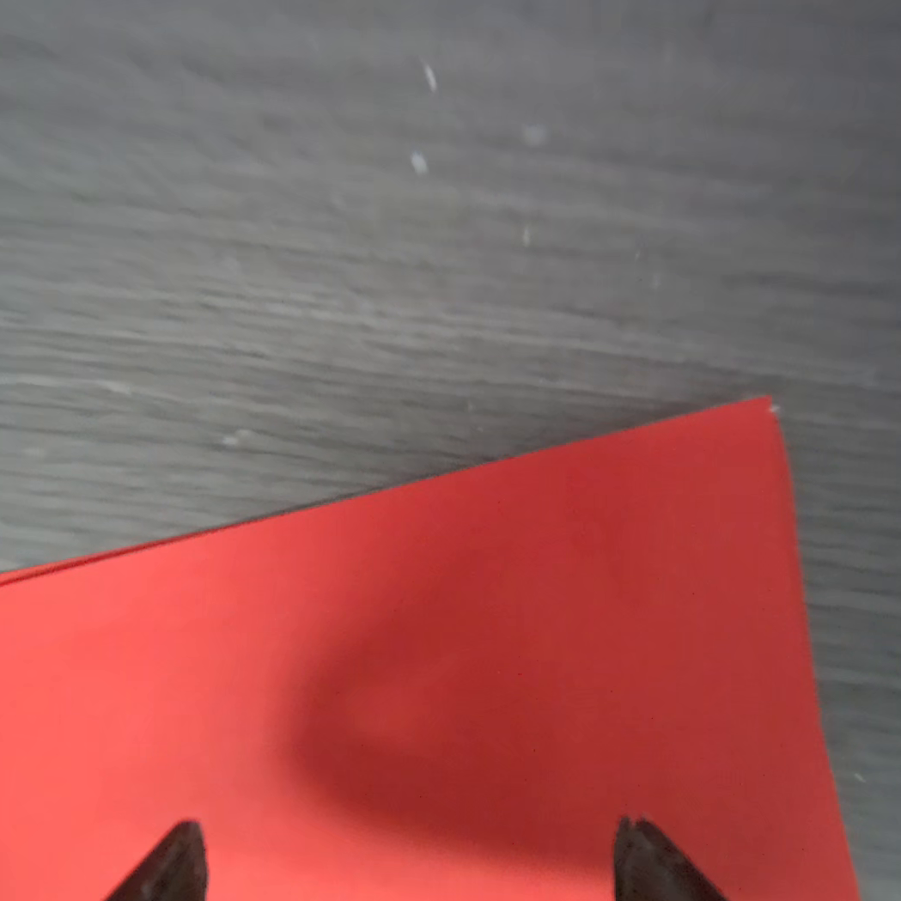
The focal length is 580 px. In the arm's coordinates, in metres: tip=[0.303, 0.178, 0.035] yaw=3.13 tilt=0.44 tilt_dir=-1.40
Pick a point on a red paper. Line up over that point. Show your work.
Red paper: at (413, 678)
Where the gripper would land: (439, 786)
Error right in the picture ≈ -0.005 m
Error up in the picture ≈ 0.021 m
Picture right, in the arm's axes = (cos(yaw), sin(yaw)) = (cos(3.13), sin(3.13)) = (-1.000, 0.012)
Picture up, in the arm's axes = (-sin(yaw), cos(yaw)) = (-0.012, -1.000)
Move = error right × picture right + error up × picture up = -0.005 × (-1.000, 0.012) + 0.021 × (-0.012, -1.000) = (0.005, -0.021) m
Target = tip + move = (0.303, 0.178) + (0.005, -0.021) = (0.308, 0.157) m
Distance to move = √(0.005² + (-0.021)²) = 0.022 m
Lined up already (within 0.02 m)? 0.022 ≥ 0.02, so no
